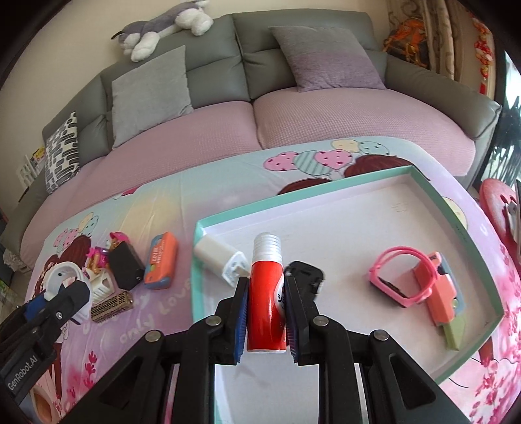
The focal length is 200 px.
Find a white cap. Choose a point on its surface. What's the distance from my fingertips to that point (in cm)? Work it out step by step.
Where the fingertips would meet: at (265, 285), depth ≈ 12.9 cm
White cap: at (266, 245), depth ≈ 12.7 cm
Ahead = object depth - fingertip depth = 12.7 - 12.9 = -0.2 cm
Right of the fingertips ≈ 0.1 cm
Down from the fingertips ≈ -2.7 cm
Distance = √(ahead² + right² + down²) = √((-0.2)² + 0.1² + (-2.7)²) = 2.7 cm
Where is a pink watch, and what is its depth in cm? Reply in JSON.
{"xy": [391, 290], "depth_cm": 14.1}
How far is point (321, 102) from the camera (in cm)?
48.7
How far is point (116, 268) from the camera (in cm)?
20.2
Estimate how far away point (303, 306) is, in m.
0.092
